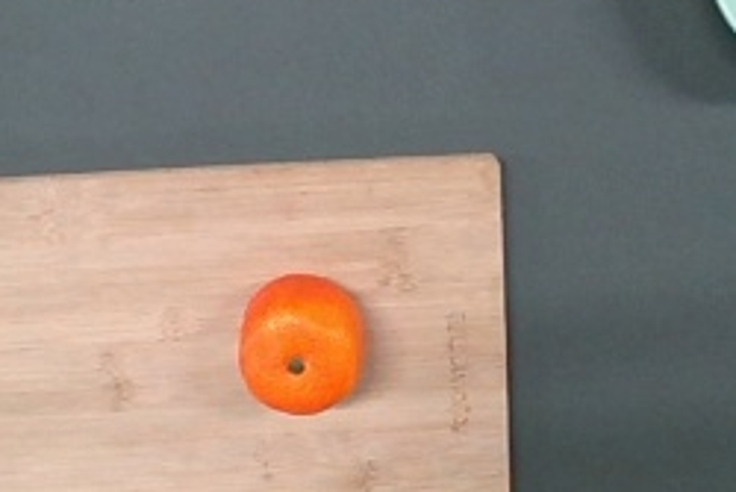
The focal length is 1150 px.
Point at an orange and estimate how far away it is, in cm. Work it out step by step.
Location: (301, 343)
Edges: (303, 275), (303, 413)
Size in the image = 413 − 275 = 138 px
Physical size ≈ 7.1 cm
Depth = focal length × physical size / size in the image = 1150 × 7.1 / 138 = 59.2 cm
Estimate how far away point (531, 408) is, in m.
0.649
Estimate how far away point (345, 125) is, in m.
0.615
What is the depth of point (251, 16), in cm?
60.2
